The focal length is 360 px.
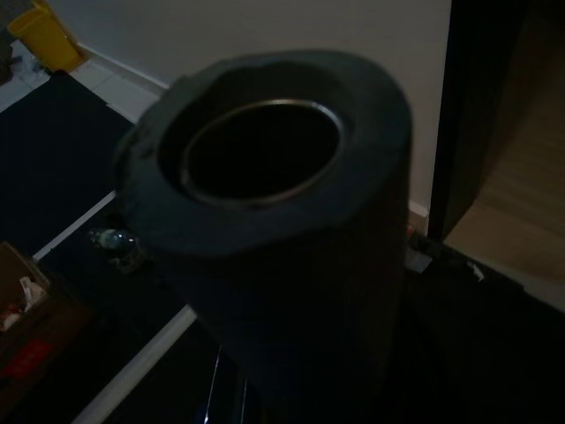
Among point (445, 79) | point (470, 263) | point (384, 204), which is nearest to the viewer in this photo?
point (384, 204)

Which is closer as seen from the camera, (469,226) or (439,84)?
(439,84)

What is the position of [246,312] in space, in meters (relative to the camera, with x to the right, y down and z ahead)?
(-0.005, 0.015, 0.052)

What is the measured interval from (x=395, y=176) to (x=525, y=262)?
2.847 ft

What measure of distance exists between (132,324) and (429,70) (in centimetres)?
86.9

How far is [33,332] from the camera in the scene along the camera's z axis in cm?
84.0

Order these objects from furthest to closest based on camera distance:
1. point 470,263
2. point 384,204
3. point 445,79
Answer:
point 470,263
point 445,79
point 384,204

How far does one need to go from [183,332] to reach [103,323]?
22.7 cm

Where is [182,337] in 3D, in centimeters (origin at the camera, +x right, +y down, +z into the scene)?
(-23.4, 30.6, 85.6)

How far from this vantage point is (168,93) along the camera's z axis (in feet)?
0.174

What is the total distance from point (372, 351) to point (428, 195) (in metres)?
0.731

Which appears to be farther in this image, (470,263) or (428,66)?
(470,263)

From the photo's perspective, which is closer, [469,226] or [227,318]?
[227,318]

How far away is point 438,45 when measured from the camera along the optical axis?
471 millimetres

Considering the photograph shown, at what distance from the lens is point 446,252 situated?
78.1cm

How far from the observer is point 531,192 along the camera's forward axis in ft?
2.723

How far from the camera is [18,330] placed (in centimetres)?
80.8

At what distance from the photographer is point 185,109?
5.0 centimetres

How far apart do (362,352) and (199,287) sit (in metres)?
0.032

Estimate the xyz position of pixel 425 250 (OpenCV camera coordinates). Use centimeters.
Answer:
(32.0, 9.2, 79.9)

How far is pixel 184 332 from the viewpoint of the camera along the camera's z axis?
0.862 metres

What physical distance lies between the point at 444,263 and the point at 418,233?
8.8 centimetres

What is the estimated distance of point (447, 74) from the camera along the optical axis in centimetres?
49.1
